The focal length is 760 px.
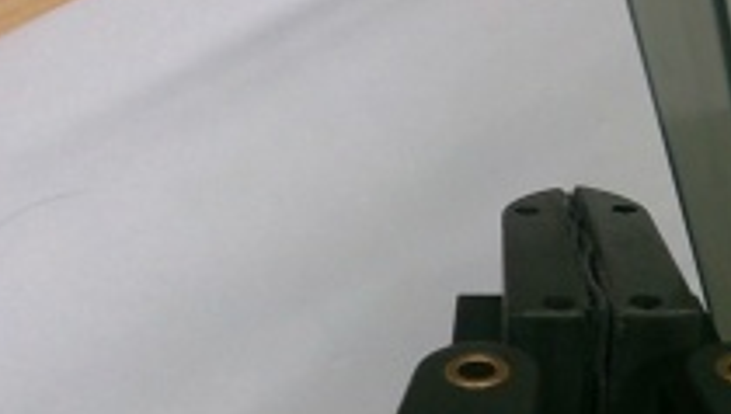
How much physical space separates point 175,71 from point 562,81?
90 mm

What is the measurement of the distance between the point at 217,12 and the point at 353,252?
0.075 metres

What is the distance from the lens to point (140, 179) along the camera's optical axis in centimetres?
17.9

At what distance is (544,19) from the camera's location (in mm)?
179

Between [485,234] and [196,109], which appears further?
[196,109]

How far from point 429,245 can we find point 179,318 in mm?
52

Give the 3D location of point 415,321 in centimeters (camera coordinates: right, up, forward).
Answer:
(1.0, -2.3, 14.9)

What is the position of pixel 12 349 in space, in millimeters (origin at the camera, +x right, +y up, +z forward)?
(-69, -29, 164)

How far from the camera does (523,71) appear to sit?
173mm

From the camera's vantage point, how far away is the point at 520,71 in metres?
0.173

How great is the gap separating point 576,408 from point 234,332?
0.294 ft

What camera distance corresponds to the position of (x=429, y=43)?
0.182 meters

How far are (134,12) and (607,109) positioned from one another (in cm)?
11.7

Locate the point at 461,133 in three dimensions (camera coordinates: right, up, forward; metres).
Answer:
(0.021, 0.016, 0.168)

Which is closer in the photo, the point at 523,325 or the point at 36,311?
the point at 523,325

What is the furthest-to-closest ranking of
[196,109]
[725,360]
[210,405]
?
[196,109]
[210,405]
[725,360]

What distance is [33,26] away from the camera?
8.14 inches

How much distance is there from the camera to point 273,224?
0.167 m

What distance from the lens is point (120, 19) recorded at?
7.99 inches

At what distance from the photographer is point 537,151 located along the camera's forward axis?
162 millimetres

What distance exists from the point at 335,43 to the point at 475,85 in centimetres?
3.5

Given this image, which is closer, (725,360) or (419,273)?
(725,360)

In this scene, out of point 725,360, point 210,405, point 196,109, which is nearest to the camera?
point 725,360
